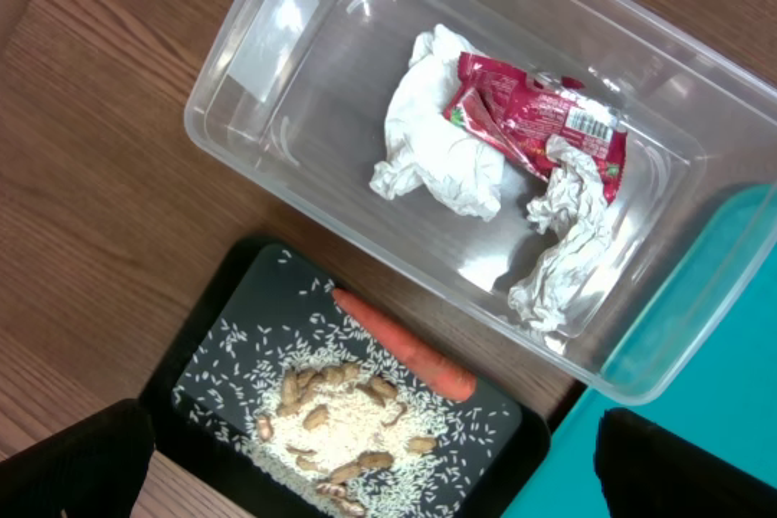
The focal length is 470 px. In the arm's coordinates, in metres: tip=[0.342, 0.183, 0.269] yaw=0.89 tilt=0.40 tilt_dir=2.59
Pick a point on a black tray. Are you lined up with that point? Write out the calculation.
Black tray: pixel (282, 287)
Spot straight below the gripper: (392, 284)
Offset right in the picture ≈ -0.087 m
Offset up in the picture ≈ -0.004 m
Picture right, in the arm's axes = (cos(yaw), sin(yaw)) = (cos(0.89), sin(0.89)) = (0.629, 0.777)
Picture up, in the arm's axes = (-sin(yaw), cos(yaw)) = (-0.777, 0.629)
Move = offset right * picture right + offset up * picture up = -0.087 * (0.629, 0.777) + (-0.004) * (-0.777, 0.629) = (-0.052, -0.070) m
Target = tip + move = (0.342, 0.183) + (-0.052, -0.070) = (0.290, 0.113) m
Distance to move = sqrt((-0.052)^2 + (-0.070)^2) = 0.087 m
Lined up (within 0.02 m)? 0.087 >= 0.02, so no
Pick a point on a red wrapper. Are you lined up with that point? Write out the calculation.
Red wrapper: pixel (512, 108)
Spot straight below the gripper: (392, 284)
Offset right in the picture ≈ 0.078 m
Offset up in the picture ≈ 0.124 m
Picture right, in the arm's axes = (cos(yaw), sin(yaw)) = (cos(0.89), sin(0.89)) = (0.629, 0.777)
Picture up, in the arm's axes = (-sin(yaw), cos(yaw)) = (-0.777, 0.629)
Move = offset right * picture right + offset up * picture up = 0.078 * (0.629, 0.777) + 0.124 * (-0.777, 0.629) = (-0.047, 0.139) m
Target = tip + move = (0.342, 0.183) + (-0.047, 0.139) = (0.295, 0.322) m
Distance to move = sqrt((-0.047)^2 + 0.139^2) = 0.147 m
Lined up (within 0.02 m)? 0.147 >= 0.02, so no
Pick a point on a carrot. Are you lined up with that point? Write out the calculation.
Carrot: pixel (446, 376)
Spot straight below the gripper: (392, 284)
Offset right in the picture ≈ 0.042 m
Offset up in the picture ≈ -0.064 m
Picture right, in the arm's axes = (cos(yaw), sin(yaw)) = (cos(0.89), sin(0.89)) = (0.629, 0.777)
Picture up, in the arm's axes = (-sin(yaw), cos(yaw)) = (-0.777, 0.629)
Move = offset right * picture right + offset up * picture up = 0.042 * (0.629, 0.777) + (-0.064) * (-0.777, 0.629) = (0.076, -0.008) m
Target = tip + move = (0.342, 0.183) + (0.076, -0.008) = (0.418, 0.175) m
Distance to move = sqrt(0.076^2 + (-0.008)^2) = 0.076 m
Lined up (within 0.02 m)? 0.076 >= 0.02, so no
